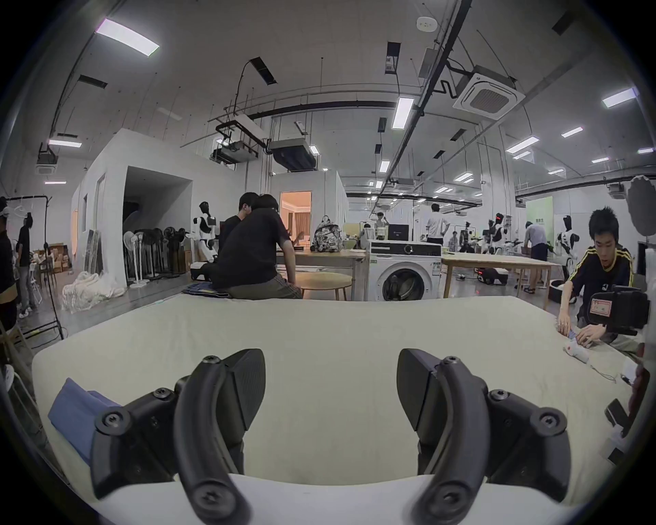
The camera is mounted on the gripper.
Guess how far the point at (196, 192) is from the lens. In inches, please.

It's about 162.6 inches away.

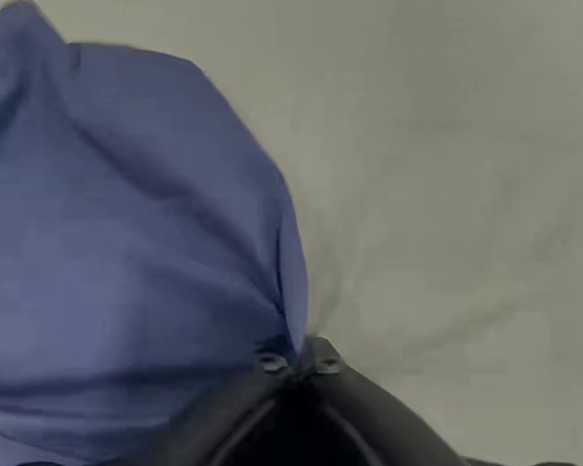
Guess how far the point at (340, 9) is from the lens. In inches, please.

It's about 6.6 inches away.

